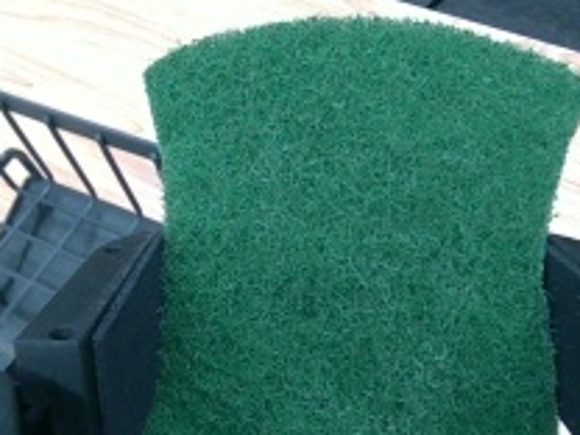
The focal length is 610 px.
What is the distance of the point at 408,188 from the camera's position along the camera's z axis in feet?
0.27

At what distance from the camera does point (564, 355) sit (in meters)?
0.08

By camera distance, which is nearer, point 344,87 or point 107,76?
point 344,87

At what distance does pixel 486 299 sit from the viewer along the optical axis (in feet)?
0.26

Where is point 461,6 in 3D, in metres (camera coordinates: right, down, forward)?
(0.390, -0.476, 1.398)

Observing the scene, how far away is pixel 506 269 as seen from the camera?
0.265 ft

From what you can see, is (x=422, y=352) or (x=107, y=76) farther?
(x=107, y=76)

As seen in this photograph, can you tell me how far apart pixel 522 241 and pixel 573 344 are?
1.6 cm

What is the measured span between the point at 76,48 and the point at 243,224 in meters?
0.39

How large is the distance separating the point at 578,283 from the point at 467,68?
0.109 ft

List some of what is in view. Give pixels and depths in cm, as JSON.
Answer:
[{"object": "sponge", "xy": [363, 324], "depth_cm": 8.0}]

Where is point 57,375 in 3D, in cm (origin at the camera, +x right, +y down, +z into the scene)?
(-2.6, 1.8, 6.7)

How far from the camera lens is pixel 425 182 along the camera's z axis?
83 mm

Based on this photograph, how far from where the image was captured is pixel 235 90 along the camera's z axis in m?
0.09

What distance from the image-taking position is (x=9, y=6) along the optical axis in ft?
1.53

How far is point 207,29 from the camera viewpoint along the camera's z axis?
42.6 centimetres

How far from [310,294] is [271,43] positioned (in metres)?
0.04

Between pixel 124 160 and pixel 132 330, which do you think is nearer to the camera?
pixel 132 330
